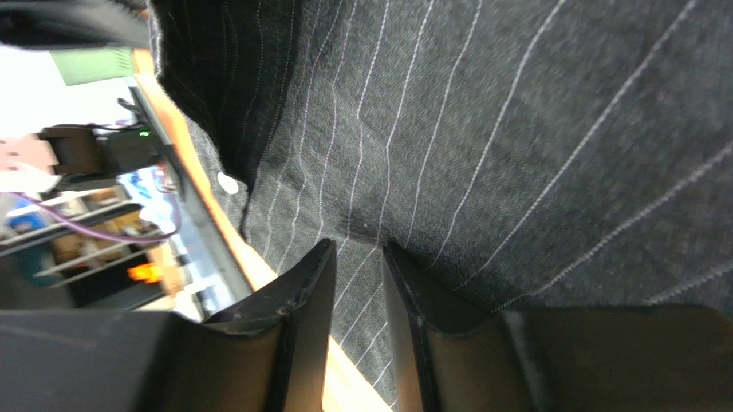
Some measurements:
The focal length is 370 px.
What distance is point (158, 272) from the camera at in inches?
157.7
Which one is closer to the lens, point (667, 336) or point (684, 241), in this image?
point (667, 336)
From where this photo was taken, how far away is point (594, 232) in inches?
3.1
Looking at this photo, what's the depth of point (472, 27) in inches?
3.3
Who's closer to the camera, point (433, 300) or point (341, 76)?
point (433, 300)
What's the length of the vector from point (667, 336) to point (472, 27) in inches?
2.9
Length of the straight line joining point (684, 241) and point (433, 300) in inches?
1.9
